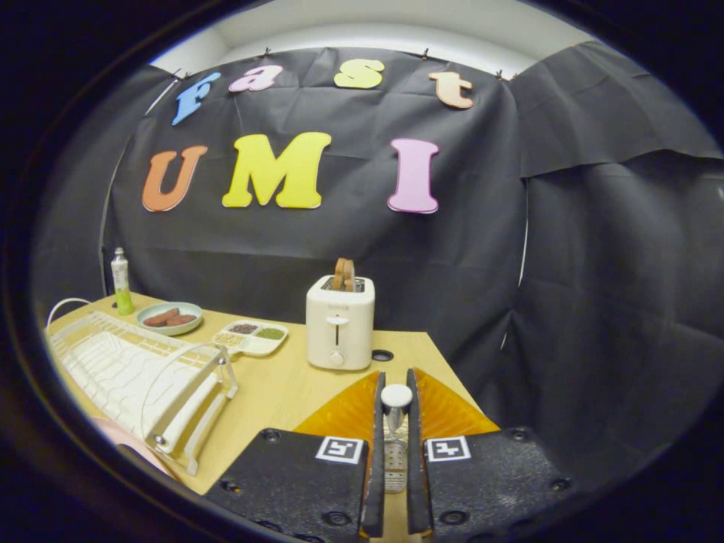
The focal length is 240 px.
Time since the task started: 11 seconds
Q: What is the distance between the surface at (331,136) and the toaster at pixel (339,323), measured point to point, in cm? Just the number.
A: 69.5
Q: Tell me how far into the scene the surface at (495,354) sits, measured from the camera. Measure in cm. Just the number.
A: 75.4
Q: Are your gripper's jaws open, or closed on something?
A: Closed on an object
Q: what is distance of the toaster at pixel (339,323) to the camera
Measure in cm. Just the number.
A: 38.0
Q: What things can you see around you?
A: Toaster, bread, dish rack, bowl, divided plate, bottle, table, colourful letters, black curtain
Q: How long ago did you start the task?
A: 11 seconds ago
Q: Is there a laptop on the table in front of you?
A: No, there is no laptop on the table.
